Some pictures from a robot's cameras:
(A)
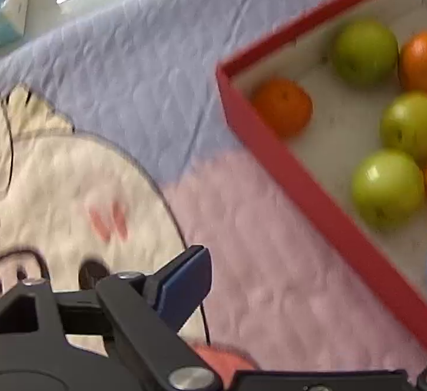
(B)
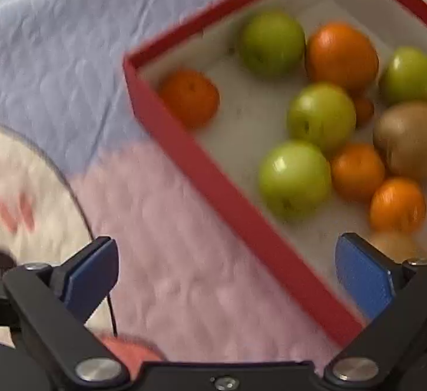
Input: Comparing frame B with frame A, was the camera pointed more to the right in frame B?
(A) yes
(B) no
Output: A
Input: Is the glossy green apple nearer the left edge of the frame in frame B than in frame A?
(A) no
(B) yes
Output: B
